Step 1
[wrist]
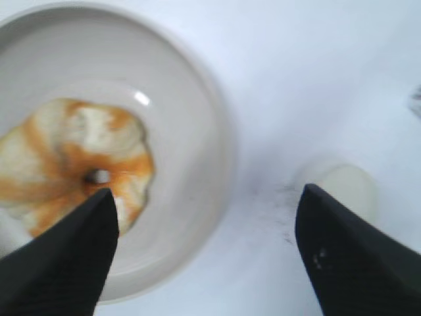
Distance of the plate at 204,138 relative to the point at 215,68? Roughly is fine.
0.05 meters
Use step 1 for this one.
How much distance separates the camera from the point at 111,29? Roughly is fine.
0.22 meters
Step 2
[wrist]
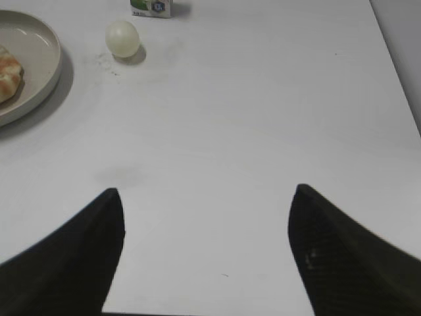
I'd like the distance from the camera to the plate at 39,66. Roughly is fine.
0.42 meters
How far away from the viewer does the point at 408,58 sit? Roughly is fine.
0.46 meters
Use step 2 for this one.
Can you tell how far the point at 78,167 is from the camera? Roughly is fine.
0.37 meters
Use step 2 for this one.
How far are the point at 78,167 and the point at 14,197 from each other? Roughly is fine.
0.07 meters
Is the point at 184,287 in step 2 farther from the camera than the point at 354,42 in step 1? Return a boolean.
true
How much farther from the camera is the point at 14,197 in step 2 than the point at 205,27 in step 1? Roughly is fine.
0.13 meters
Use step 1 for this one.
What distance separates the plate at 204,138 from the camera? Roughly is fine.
0.23 meters
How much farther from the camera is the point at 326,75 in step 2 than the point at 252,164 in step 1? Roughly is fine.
0.22 meters
